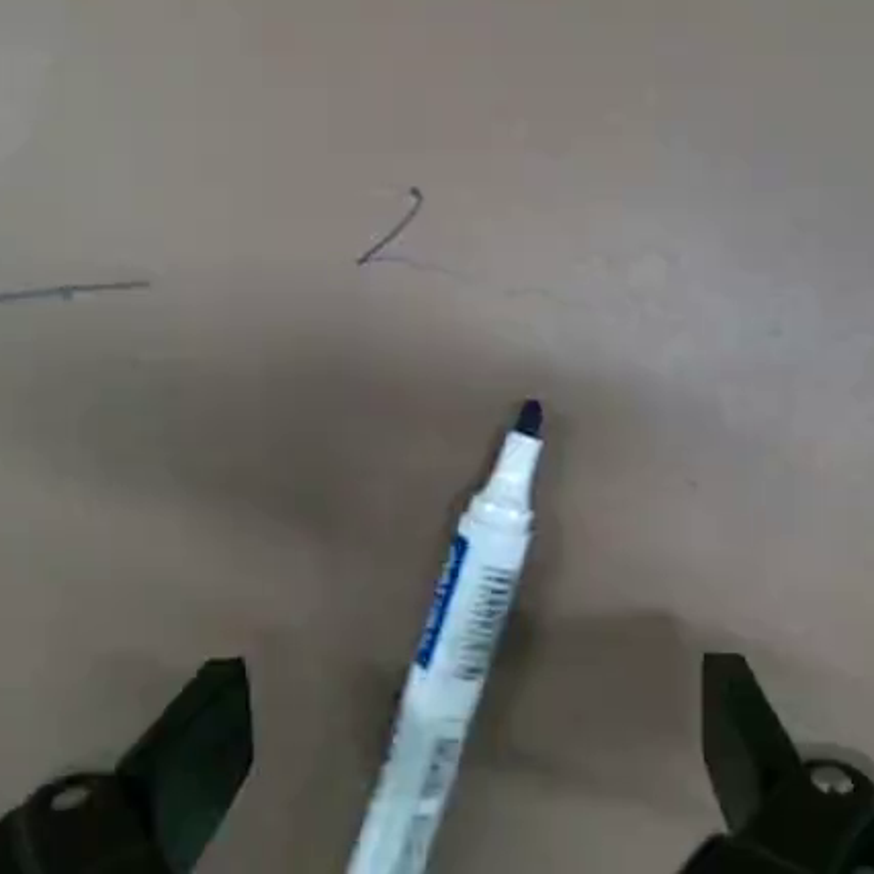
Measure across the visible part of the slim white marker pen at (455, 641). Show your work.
True span: about 1.5 cm
Edges: (424, 632), (494, 654)
Span in the image = sqrt((494 - 424)^2 + (654 - 632)^2) = 73 px
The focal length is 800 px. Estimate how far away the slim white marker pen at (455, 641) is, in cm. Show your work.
Distance = focal length * true span / span in the image = 800 * 1.5 / 73 = 16.4 cm
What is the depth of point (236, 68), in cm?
17.2
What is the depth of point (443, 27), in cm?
17.0
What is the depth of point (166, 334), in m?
0.17
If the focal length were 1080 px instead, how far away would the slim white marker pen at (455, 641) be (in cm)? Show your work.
Distance = focal length * true span / span in the image = 1080 * 1.5 / 73 = 22.2 cm
